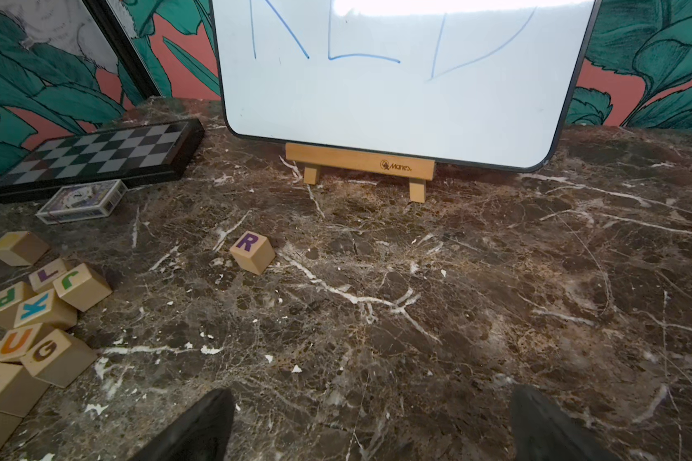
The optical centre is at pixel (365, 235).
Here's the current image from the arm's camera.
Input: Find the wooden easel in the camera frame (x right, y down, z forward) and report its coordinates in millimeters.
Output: [51, -83, 326]
